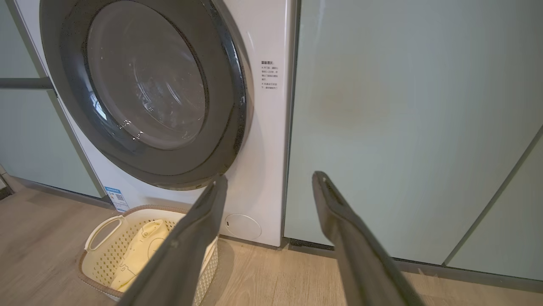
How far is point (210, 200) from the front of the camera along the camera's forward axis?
8.3 cm

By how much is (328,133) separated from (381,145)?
10.0cm

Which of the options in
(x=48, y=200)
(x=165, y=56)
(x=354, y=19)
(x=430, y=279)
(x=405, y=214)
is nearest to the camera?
(x=354, y=19)

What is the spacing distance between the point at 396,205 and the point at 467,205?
0.453 ft

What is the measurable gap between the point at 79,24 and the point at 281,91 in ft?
1.384

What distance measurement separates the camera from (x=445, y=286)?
0.549 m

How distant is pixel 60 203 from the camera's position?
0.815 meters

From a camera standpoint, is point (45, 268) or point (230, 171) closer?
point (230, 171)

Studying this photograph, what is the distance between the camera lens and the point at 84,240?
659 millimetres

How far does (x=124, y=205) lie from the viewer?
0.690 m

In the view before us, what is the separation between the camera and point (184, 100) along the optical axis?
1.435ft

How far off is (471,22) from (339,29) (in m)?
0.178

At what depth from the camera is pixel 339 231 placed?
75 millimetres

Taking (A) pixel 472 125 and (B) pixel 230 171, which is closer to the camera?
(A) pixel 472 125

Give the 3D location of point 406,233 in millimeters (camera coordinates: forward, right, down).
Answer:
(481, 319, 189)

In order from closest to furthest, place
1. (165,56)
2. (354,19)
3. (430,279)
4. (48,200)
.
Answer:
(354,19) < (165,56) < (430,279) < (48,200)

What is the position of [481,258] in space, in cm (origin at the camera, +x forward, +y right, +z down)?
(47.7, 51.5, 25.8)

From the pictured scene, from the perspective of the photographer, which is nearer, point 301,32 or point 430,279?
point 301,32

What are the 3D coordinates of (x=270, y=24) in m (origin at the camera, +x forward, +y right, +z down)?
(0.317, 0.000, -0.197)

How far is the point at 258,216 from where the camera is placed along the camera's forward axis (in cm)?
55.7

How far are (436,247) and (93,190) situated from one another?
1027mm

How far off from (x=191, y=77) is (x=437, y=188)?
530mm

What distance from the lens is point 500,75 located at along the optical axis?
0.292m
